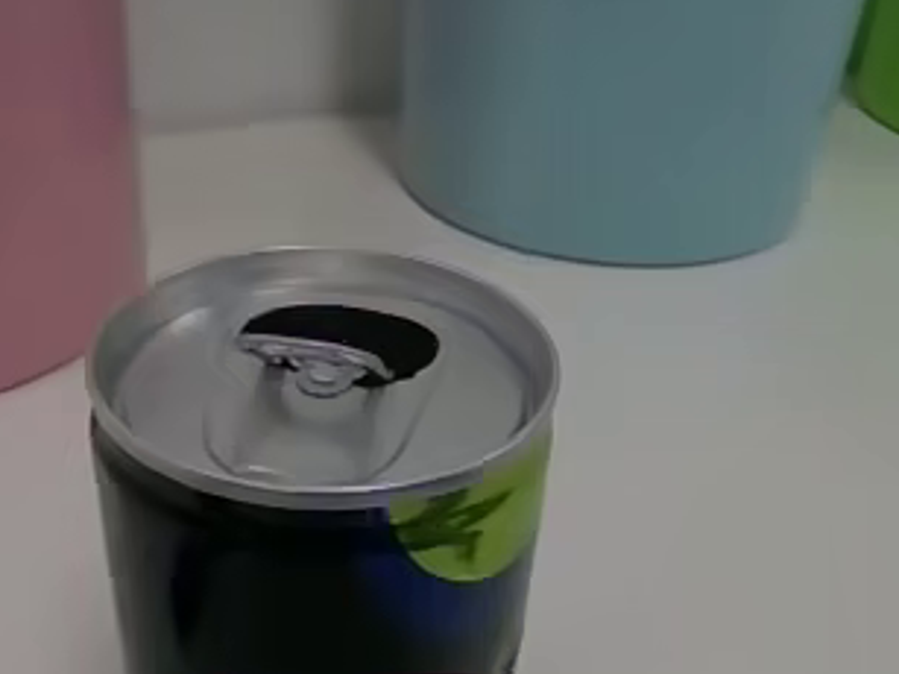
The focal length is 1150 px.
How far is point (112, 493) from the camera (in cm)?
12.1
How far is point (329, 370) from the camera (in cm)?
12.9
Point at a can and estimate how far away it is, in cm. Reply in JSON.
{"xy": [323, 531], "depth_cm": 11.0}
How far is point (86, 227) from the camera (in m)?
0.30
